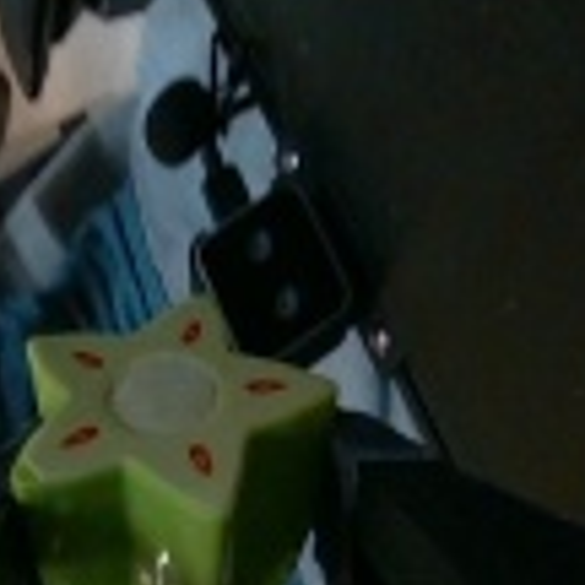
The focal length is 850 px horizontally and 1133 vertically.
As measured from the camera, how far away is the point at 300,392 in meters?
0.122

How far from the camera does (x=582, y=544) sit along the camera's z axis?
0.316ft

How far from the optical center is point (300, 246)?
311mm

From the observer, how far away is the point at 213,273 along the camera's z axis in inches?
12.25

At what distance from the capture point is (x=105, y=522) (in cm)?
10.8

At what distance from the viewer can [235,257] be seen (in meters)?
0.311

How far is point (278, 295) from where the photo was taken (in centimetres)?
30.8
